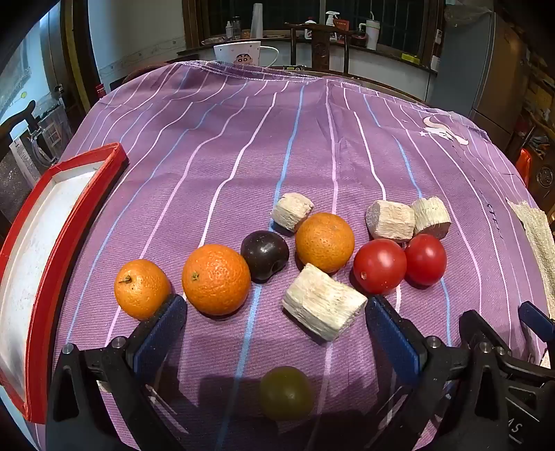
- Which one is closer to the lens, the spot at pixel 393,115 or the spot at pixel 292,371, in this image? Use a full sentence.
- Comparing how far the spot at pixel 393,115 and the spot at pixel 292,371 are from the camera, the nearer is the spot at pixel 292,371.
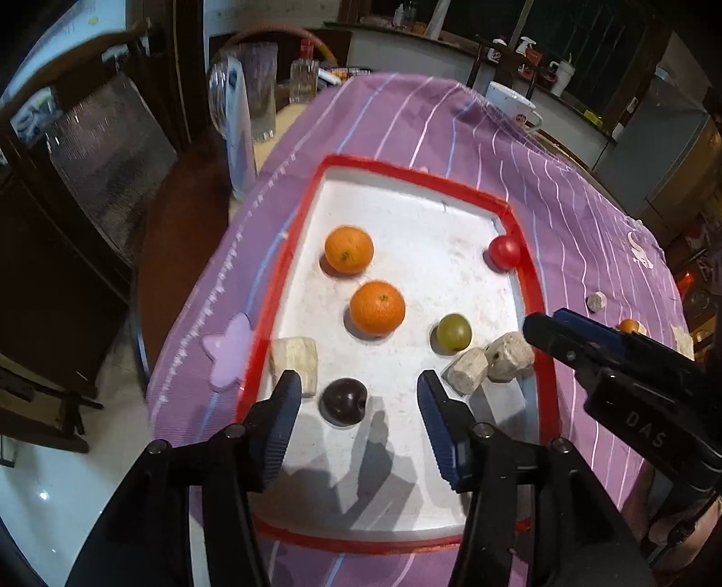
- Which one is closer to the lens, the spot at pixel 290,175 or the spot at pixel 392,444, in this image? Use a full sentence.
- Comparing how far the spot at pixel 290,175 and the spot at pixel 392,444 are from the camera, the nearer is the spot at pixel 392,444.
